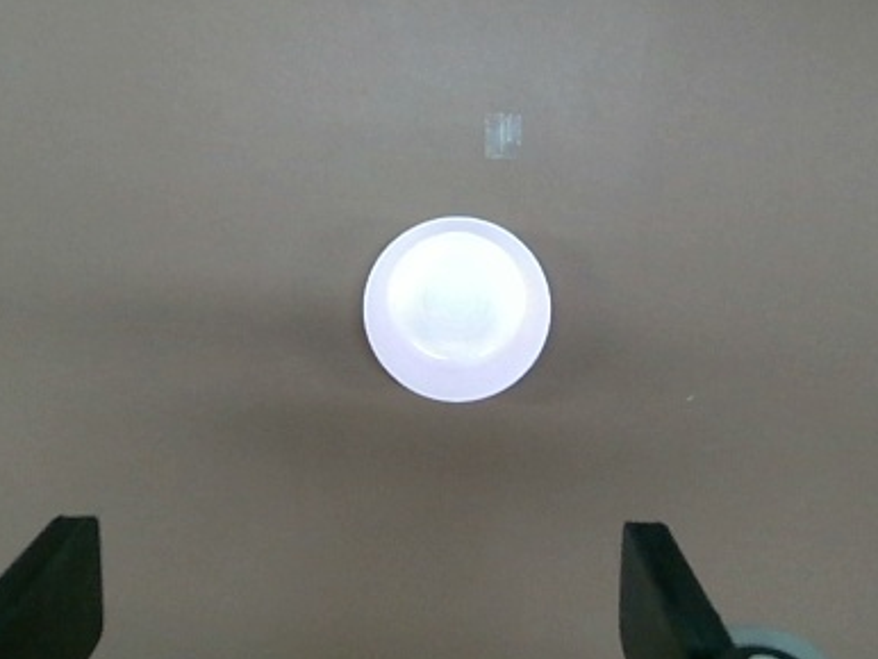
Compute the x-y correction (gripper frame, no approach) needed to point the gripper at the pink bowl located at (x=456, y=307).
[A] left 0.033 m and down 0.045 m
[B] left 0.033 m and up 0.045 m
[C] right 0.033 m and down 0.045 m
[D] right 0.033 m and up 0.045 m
C

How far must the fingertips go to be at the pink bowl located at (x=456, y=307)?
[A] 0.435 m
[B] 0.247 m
A

